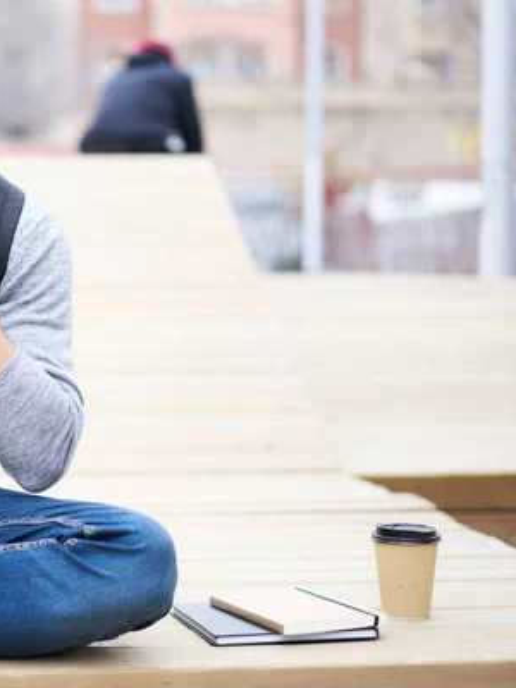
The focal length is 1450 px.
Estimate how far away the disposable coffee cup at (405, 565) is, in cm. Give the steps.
Edge pixels: (405, 522), (405, 619)
Physical size ~ 16.6 cm
Size in the image = 619 - 522 = 97 px
Distance = focal length * physical size / size in the image = 1450 * 16.6 / 97 = 248.1 cm
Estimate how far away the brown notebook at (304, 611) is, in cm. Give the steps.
Edge pixels: (209, 599), (378, 619)
Physical size ~ 28.3 cm
Size in the image = sqrt((378 - 209)**2 + (619 - 599)**2) = 170 px
Distance = focal length * physical size / size in the image = 1450 * 28.3 / 170 = 241.4 cm
